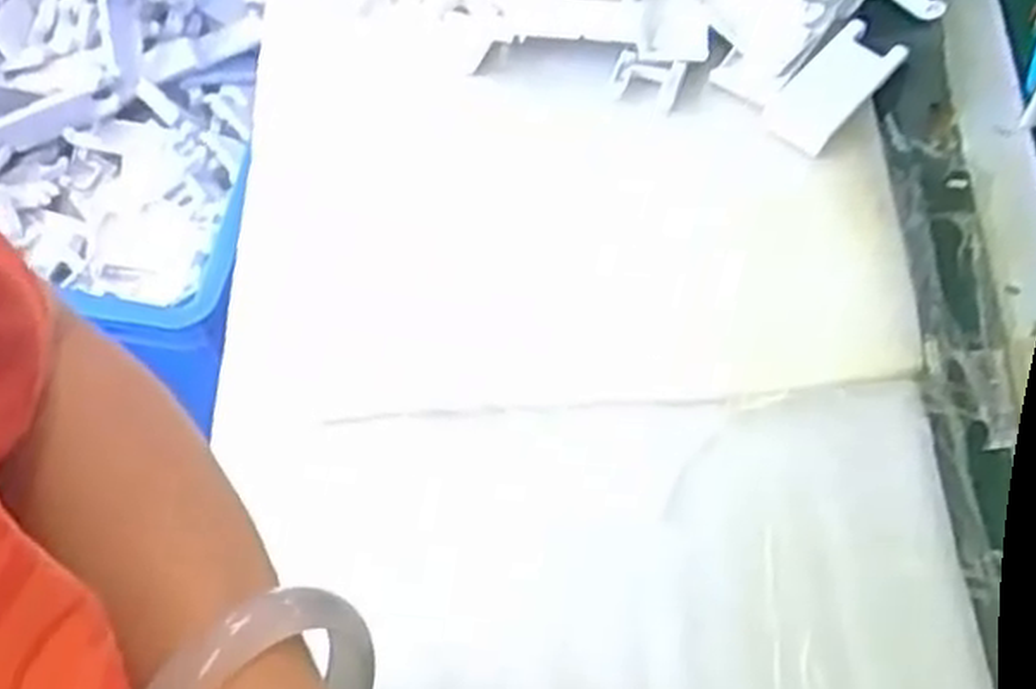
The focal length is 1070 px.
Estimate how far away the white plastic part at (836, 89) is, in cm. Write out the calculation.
Endpoints: (900, 44), (800, 153)
True size ≈ 8.4 cm
Size in pixels = √((900 − 800)² + (153 − 44)²) = 148 px
Distance = focal length × true size ÷ size in pixels = 1070 × 8.4 ÷ 148 = 60.7 cm
